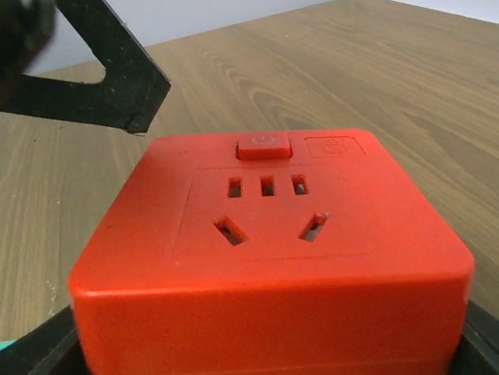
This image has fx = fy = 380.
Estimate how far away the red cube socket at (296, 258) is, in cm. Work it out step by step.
Physical size ~ 5.7 cm
Edge pixels: (79, 258), (472, 258)
Apparent size = 472 - 79 = 393 px
Distance from the camera = focal length * physical size / apparent size = 380 * 5.7 / 393 = 5.5 cm
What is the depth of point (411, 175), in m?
0.220
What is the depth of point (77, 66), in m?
0.465
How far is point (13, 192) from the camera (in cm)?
25.2
